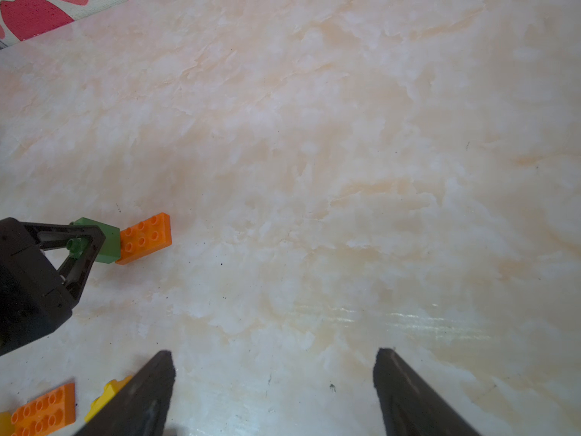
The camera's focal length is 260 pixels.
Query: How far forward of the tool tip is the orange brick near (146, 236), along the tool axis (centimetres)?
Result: Close to 15.8 cm.
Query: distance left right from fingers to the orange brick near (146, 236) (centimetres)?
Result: Probably 12.7 cm to the left.
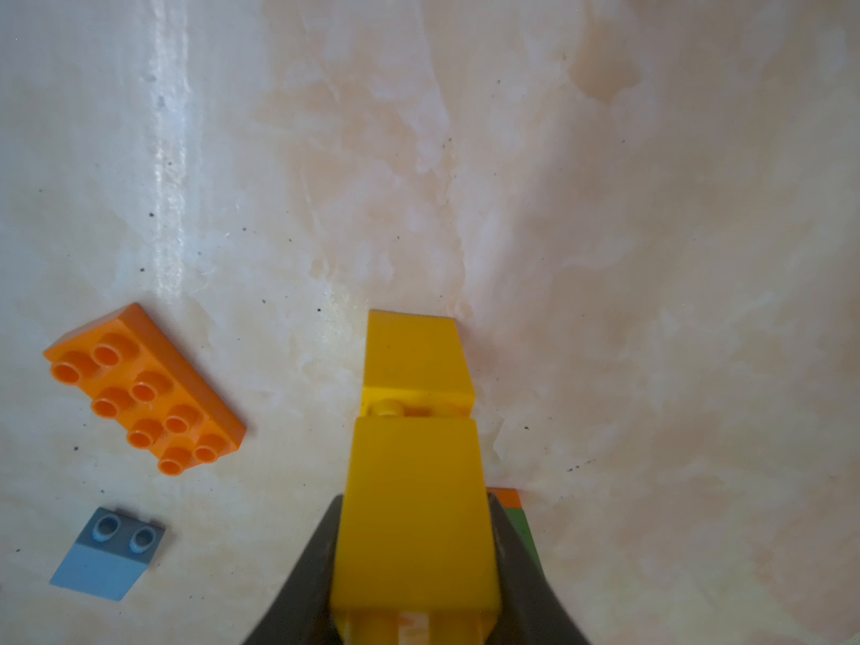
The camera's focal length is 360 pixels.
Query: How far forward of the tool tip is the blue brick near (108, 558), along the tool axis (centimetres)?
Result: Close to 3.7 cm.
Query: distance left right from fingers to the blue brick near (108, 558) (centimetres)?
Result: Probably 13.9 cm to the left.
